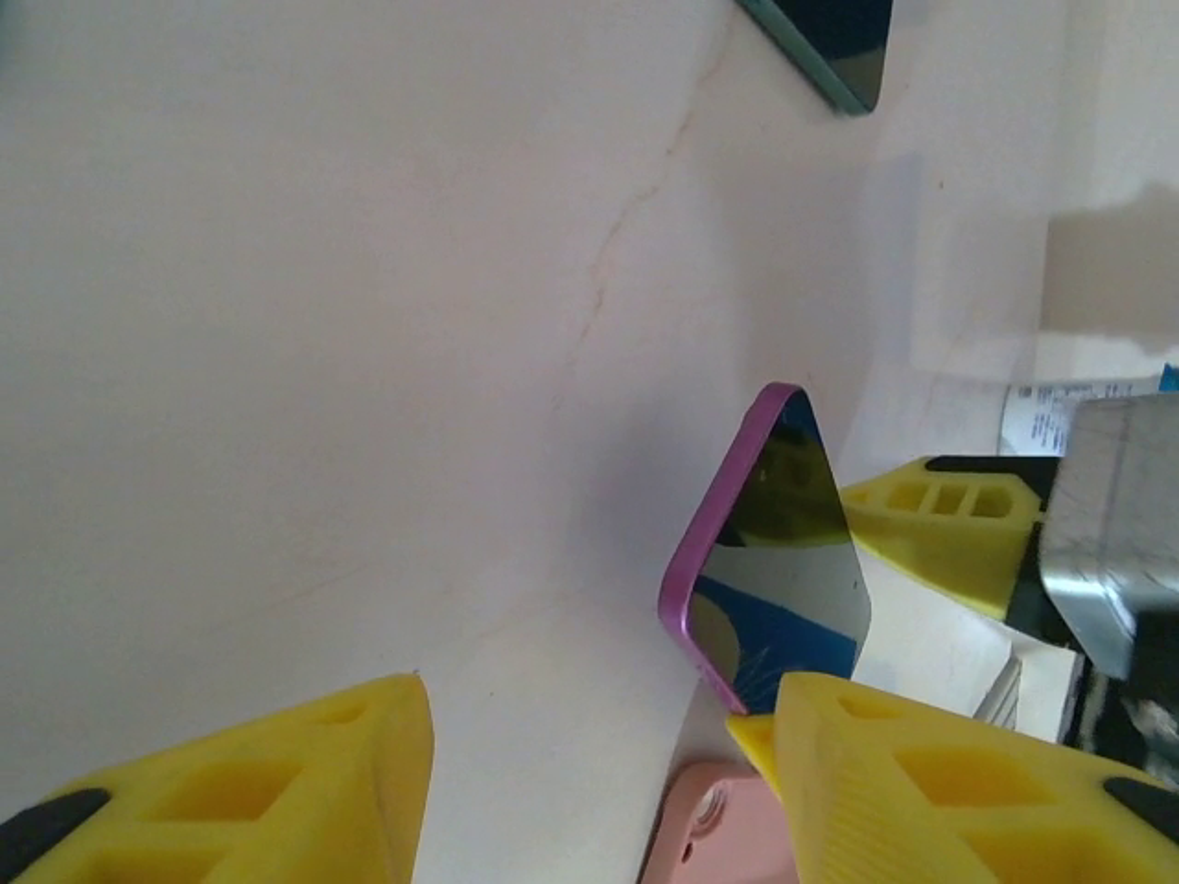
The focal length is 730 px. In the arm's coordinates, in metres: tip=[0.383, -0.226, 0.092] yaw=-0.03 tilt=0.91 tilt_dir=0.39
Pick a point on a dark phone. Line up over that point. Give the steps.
Dark phone: at (829, 37)
Spot straight below the gripper: (320, 596)
Gap right in the picture ≈ 0.187 m
Gap up in the picture ≈ 0.154 m
Picture right, in the arm's axes = (cos(yaw), sin(yaw)) = (cos(-0.03), sin(-0.03)) = (1.000, -0.030)
Picture up, in the arm's axes = (-sin(yaw), cos(yaw)) = (0.030, 1.000)
Move = gap right × picture right + gap up × picture up = 0.187 × (1.000, -0.030) + 0.154 × (0.030, 1.000) = (0.192, 0.148) m
Goal = tip + move = (0.383, -0.226) + (0.192, 0.148) = (0.575, -0.078) m
Distance to move = √(0.192² + 0.148²) = 0.242 m
Already lined up (within 0.02 m)? 0.242 ≥ 0.02, so no
